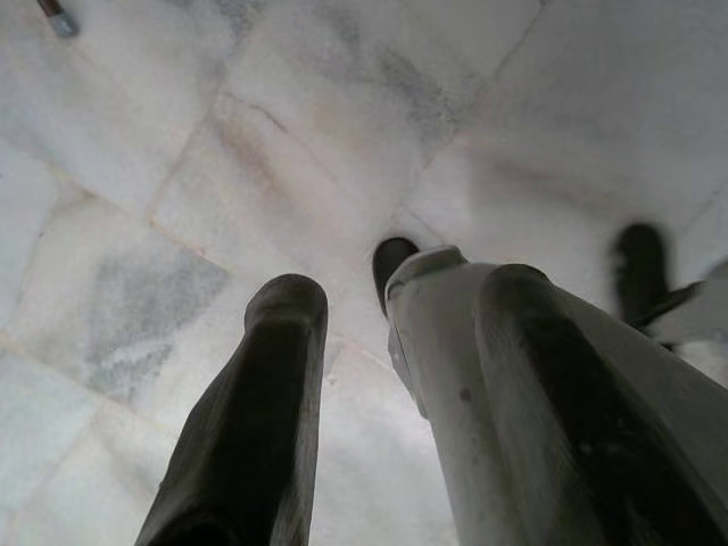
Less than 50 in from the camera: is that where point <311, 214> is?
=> yes
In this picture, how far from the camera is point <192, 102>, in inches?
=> 22.7
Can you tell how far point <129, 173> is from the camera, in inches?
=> 23.2
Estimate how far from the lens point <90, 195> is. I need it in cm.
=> 59.5
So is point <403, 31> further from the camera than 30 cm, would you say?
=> yes
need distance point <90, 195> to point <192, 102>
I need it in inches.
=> 7.1
